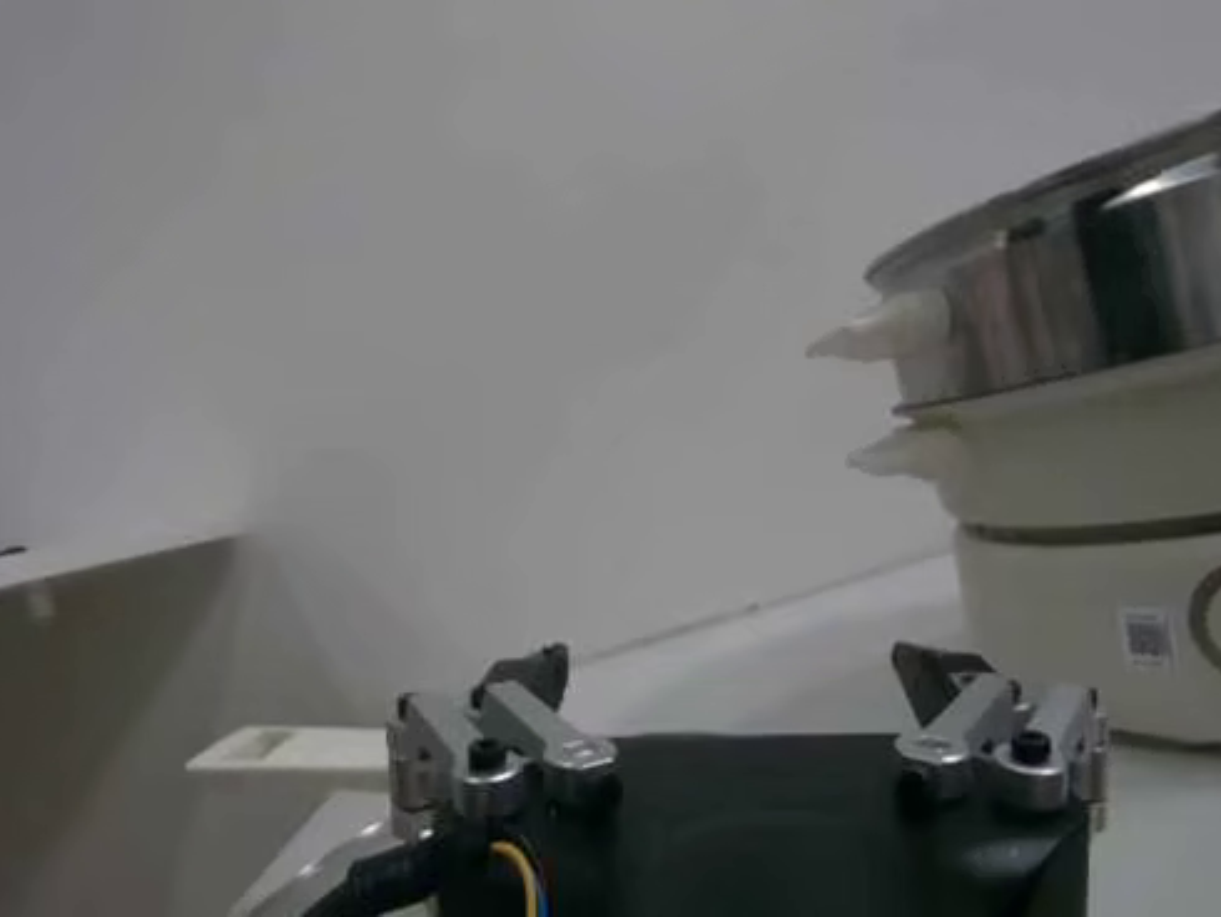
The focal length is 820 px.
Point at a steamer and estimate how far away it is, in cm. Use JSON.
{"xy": [1207, 252], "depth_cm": 27.0}
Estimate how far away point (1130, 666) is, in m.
0.315
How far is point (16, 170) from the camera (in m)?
0.683
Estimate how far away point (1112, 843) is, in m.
0.275
